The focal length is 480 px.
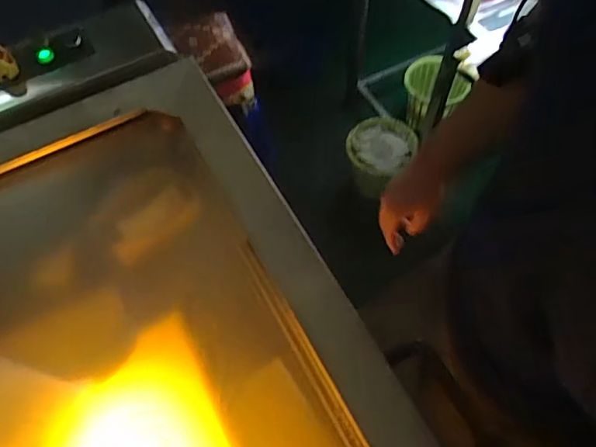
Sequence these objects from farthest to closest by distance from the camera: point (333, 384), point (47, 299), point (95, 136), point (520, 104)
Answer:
1. point (47, 299)
2. point (95, 136)
3. point (333, 384)
4. point (520, 104)

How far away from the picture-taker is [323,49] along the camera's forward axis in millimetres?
2050

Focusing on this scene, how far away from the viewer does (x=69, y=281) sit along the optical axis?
94.4 centimetres

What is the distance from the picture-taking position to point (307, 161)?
2.15 m

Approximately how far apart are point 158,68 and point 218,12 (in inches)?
42.81

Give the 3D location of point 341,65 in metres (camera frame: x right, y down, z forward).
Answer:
(0.188, -0.689, 2.091)

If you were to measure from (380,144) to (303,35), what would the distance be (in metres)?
0.61

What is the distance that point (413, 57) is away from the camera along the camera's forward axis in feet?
7.09

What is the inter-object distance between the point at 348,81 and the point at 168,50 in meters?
1.37

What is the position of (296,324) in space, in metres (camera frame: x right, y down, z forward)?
(-0.002, 0.130, 0.614)

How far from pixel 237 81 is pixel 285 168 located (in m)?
0.53

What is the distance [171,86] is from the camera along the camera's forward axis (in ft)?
2.76

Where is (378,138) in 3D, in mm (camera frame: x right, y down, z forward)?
(305, -323, 1819)

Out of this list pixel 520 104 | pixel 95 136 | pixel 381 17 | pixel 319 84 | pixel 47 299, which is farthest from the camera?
pixel 319 84

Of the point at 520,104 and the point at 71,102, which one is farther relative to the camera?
the point at 71,102

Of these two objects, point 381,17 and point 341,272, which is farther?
point 381,17

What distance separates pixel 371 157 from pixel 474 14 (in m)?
0.63

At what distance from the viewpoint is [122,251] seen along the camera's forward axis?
0.97 meters

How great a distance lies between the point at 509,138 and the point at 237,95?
4.433ft

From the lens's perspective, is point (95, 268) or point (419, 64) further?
point (419, 64)

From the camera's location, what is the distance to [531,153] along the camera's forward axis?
1.798ft

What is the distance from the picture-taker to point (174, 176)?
3.063ft

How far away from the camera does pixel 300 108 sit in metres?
2.15
